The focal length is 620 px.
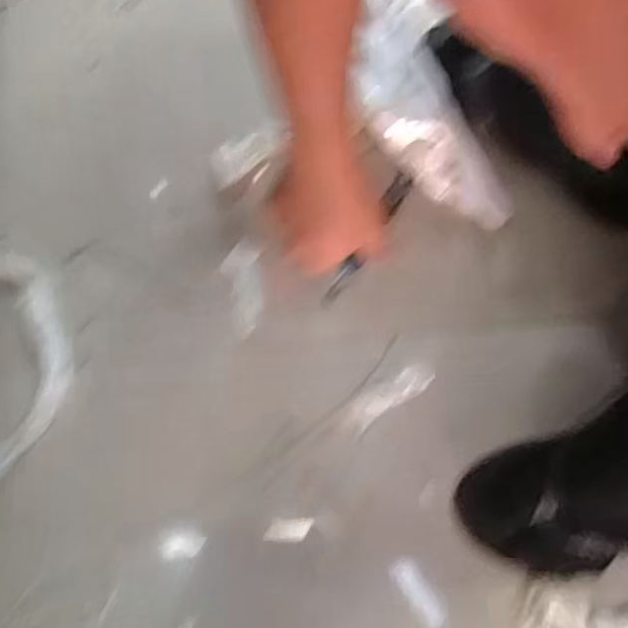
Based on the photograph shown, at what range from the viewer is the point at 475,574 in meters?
0.588

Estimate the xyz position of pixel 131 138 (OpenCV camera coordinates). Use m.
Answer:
(-0.187, -0.180, 0.615)

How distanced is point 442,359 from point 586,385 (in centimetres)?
13.7

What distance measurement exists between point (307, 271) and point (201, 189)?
14.5 cm

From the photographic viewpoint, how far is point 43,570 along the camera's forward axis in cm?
52.3

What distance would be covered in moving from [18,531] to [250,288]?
0.299 meters

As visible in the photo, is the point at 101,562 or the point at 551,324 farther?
the point at 551,324

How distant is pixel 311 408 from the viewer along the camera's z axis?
1.930 ft

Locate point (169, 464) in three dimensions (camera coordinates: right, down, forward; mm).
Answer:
(-133, 137, 561)

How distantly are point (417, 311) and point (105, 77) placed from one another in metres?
0.400

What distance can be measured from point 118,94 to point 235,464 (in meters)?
0.393

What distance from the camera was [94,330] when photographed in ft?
1.855

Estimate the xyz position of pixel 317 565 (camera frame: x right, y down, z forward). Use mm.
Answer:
(1, 224, 570)

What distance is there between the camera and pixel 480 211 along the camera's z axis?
0.619m

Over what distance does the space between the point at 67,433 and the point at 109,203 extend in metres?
0.222

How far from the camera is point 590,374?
625 mm

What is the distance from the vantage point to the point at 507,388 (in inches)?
24.02

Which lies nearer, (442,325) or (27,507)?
(27,507)

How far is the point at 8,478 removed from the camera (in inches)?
20.88

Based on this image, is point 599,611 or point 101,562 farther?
point 599,611

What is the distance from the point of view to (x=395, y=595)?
0.581 meters
